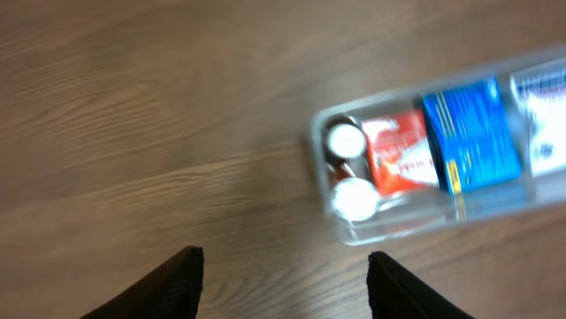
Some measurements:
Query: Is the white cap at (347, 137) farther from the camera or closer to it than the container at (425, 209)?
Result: Closer.
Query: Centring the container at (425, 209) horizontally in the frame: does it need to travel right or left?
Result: Left.
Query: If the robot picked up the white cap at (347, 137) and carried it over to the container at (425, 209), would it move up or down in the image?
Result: Down.
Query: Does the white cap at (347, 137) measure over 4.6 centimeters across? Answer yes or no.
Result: No.
